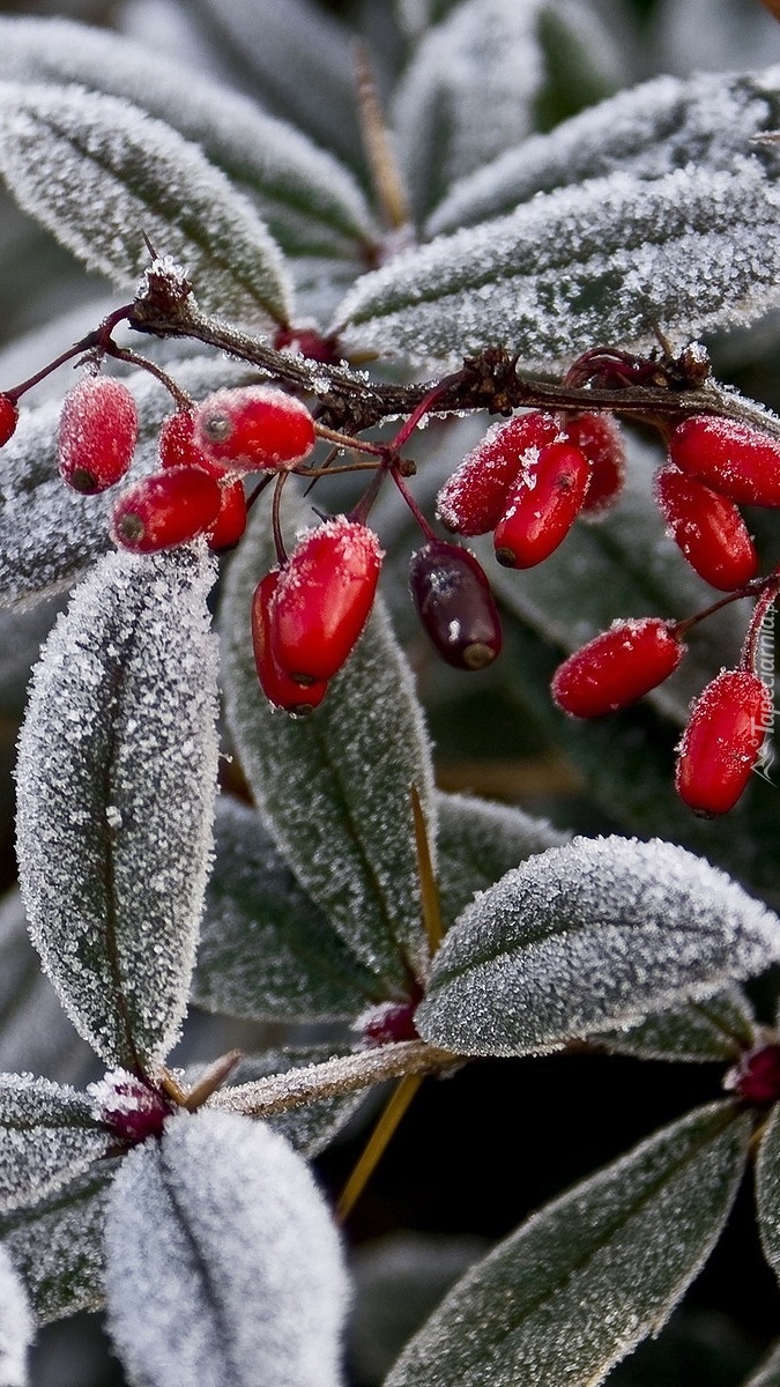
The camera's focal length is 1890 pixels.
I'm curious how long the glossy red fruit at [325, 598] is.
0.010 m
Camera distance of the glossy red fruit at [325, 598]?
0.112 m
